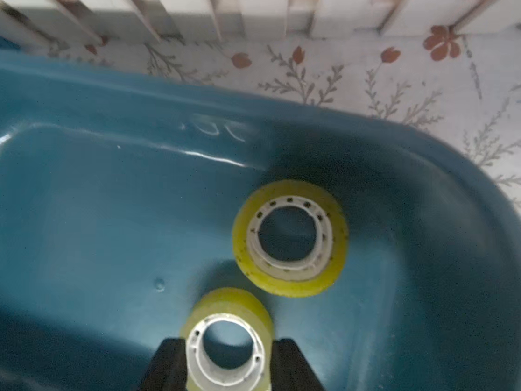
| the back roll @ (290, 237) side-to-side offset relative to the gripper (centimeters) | right: 3 |
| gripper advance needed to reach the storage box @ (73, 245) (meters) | 0.07 |
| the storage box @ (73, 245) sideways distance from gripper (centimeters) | left: 8 |
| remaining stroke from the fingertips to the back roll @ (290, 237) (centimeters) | 6 |
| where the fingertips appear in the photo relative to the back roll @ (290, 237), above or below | below |
